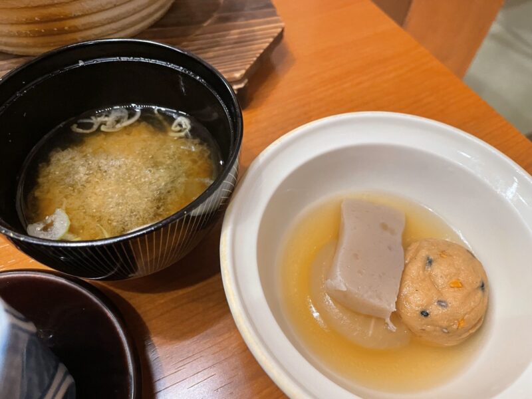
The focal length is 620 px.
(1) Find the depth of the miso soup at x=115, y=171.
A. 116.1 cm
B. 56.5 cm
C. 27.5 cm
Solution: C. 27.5 cm
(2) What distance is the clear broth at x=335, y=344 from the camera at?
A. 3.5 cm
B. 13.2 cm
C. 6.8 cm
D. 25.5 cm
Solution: D. 25.5 cm
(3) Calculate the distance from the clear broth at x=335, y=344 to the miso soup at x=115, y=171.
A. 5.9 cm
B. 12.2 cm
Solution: B. 12.2 cm
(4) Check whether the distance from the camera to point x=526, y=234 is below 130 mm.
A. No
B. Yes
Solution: A. No
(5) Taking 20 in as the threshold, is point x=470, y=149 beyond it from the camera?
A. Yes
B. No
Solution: B. No
